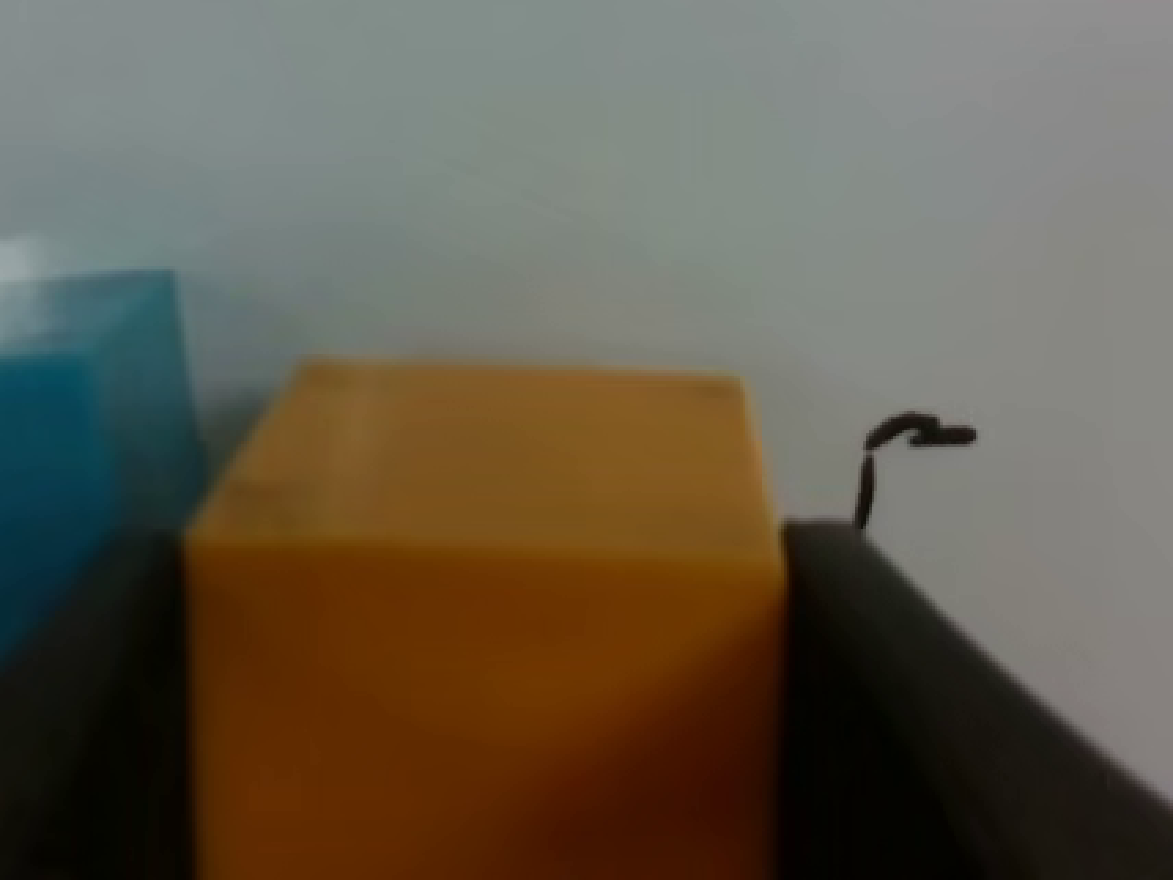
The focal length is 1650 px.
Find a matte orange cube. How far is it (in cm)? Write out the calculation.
Position in the image: (486, 590)
Edges: (193, 620), (782, 620)
Apparent span = 782 - 193 = 589 px
Actual span ≈ 3.8 cm
Distance from the camera = focal length × actual span / apparent span = 1650 × 3.8 / 589 = 10.6 cm
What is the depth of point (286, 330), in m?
0.177
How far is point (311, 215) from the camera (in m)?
0.175
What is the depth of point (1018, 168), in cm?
17.4
